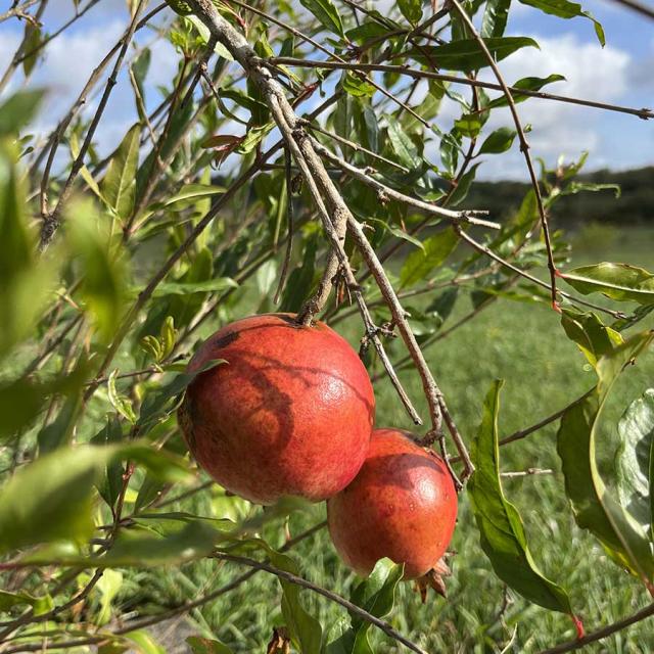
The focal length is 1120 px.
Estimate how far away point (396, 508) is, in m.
0.473
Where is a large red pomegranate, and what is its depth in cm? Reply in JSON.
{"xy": [279, 410], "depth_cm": 43.7}
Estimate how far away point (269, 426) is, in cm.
43.6
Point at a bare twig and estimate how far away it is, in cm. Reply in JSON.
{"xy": [457, 79], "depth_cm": 49.3}
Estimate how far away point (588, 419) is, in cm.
39.2
